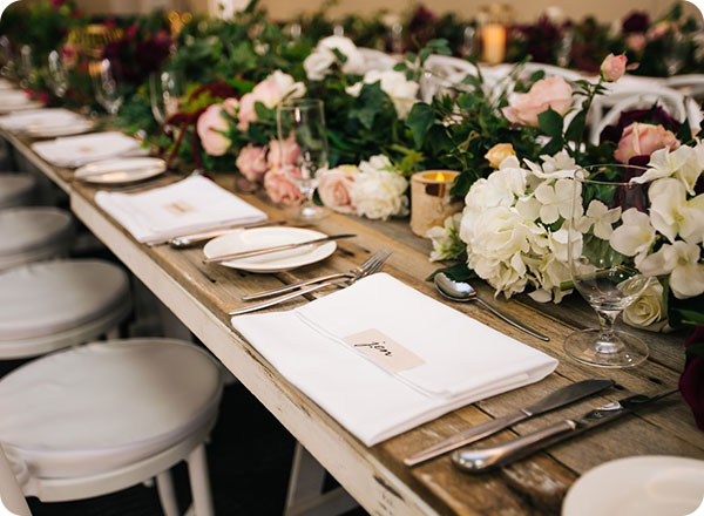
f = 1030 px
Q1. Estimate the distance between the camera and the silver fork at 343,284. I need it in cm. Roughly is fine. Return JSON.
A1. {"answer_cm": 101}

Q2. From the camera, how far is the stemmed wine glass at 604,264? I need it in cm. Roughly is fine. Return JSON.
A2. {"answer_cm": 83}

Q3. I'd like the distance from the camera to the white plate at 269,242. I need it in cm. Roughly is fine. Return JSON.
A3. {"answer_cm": 112}

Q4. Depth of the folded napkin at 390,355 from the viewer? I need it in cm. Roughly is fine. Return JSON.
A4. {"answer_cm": 84}

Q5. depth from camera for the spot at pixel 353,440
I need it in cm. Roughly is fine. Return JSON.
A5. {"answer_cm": 76}

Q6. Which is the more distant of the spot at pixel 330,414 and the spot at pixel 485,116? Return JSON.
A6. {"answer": "spot at pixel 485,116"}

